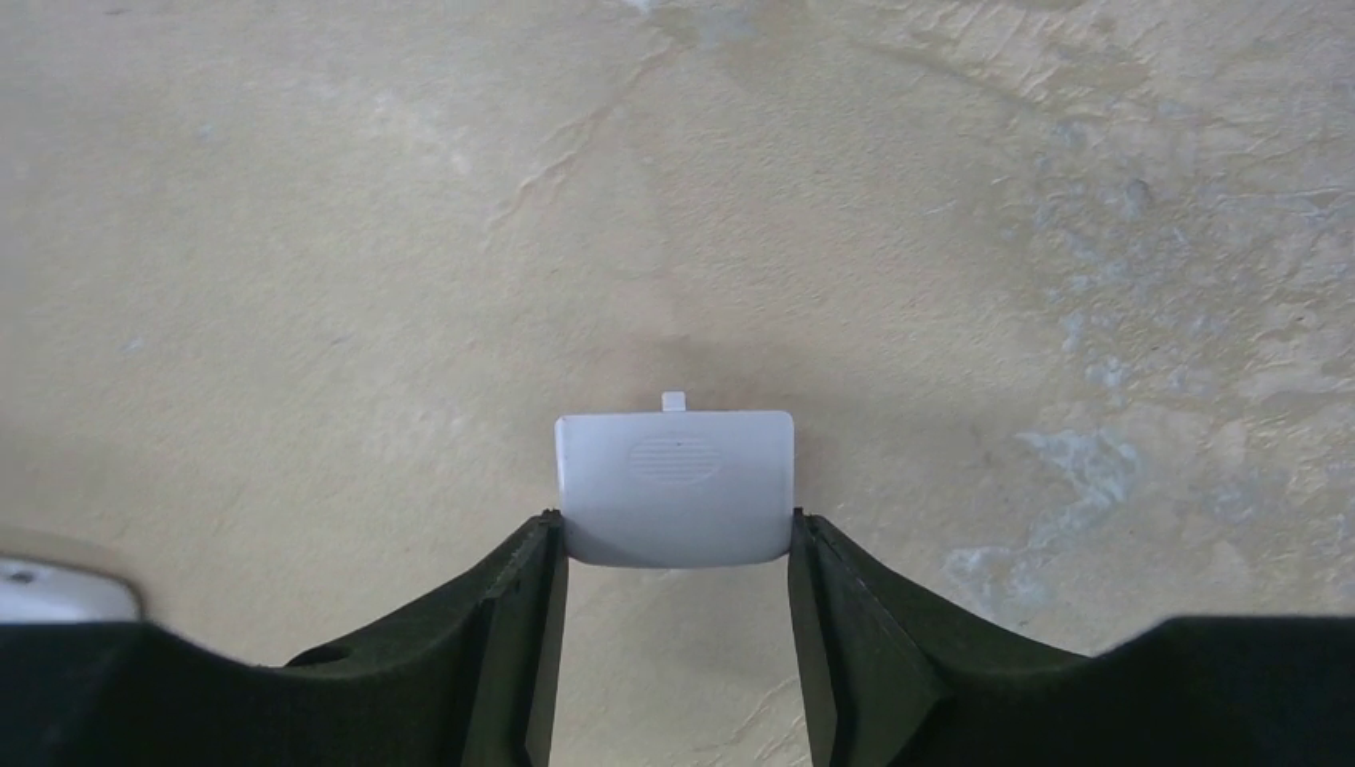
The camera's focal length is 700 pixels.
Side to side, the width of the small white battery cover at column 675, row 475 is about 0.05 m.
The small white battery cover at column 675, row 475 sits 0.14 m from the camera.
